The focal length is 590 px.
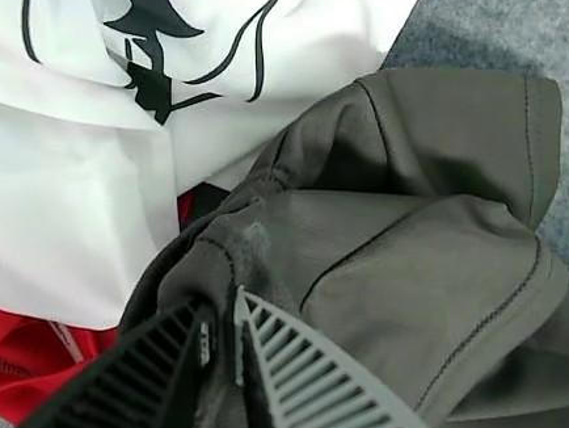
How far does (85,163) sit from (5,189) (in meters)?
0.028

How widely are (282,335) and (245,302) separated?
1.9cm

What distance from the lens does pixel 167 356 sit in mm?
107

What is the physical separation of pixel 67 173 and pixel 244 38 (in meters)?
0.081

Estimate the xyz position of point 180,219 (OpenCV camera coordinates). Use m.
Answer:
(-0.043, 0.002, 0.242)

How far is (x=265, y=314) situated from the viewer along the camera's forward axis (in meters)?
0.121

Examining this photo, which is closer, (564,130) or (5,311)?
(5,311)

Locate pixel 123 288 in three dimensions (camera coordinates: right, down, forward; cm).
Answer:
(-5.9, 2.7, 21.5)

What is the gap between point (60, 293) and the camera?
0.206 m

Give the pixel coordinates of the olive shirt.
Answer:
(421, 282)

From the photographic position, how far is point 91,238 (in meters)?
0.209

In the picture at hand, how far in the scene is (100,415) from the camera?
8.9cm

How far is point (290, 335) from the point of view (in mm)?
111

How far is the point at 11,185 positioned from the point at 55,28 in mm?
54

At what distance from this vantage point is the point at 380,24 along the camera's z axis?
0.218 meters

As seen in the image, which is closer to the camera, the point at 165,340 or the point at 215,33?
the point at 165,340

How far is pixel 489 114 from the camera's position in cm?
22.8

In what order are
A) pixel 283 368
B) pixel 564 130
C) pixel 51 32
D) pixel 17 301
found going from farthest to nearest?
pixel 564 130
pixel 17 301
pixel 51 32
pixel 283 368
